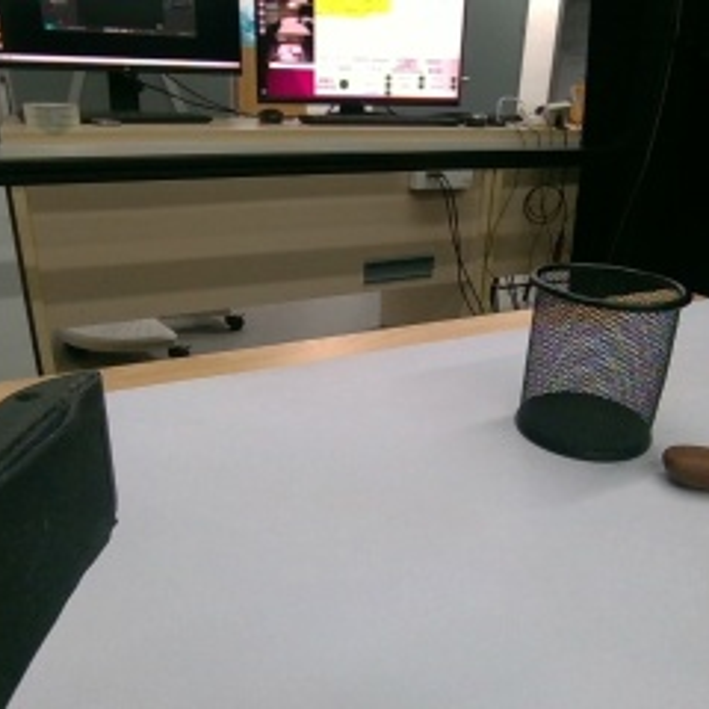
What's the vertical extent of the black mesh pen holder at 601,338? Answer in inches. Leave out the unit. 3.8
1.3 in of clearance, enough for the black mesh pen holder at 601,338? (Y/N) N.
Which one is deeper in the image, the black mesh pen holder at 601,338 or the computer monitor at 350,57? computer monitor
